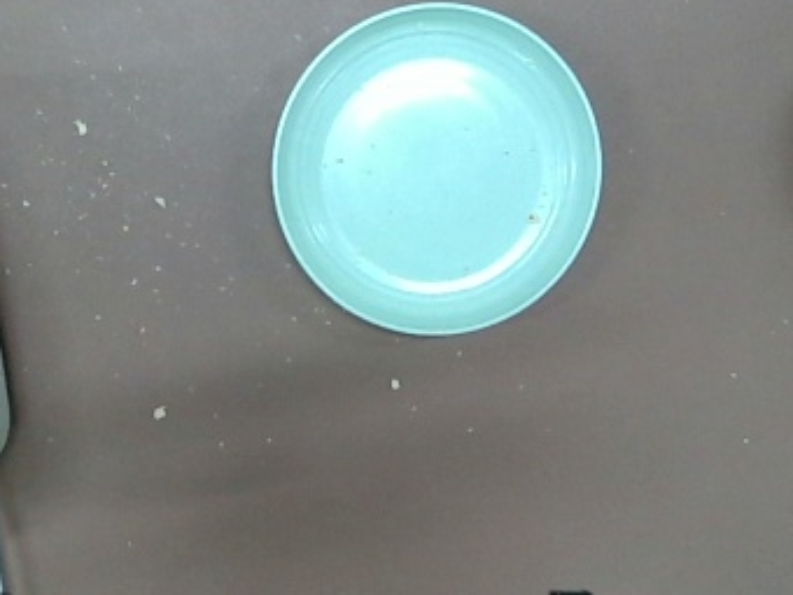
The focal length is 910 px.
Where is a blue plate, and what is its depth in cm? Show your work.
Location: (439, 155)
Opposite edges: (437, 5), (437, 334)
Apparent size = 334 - 5 = 329 px
Actual size ≈ 20.0 cm
Distance = focal length × actual size / apparent size = 910 × 20.0 / 329 = 55.3 cm
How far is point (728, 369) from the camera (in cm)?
59.4
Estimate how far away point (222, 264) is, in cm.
57.2
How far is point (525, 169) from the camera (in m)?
0.565
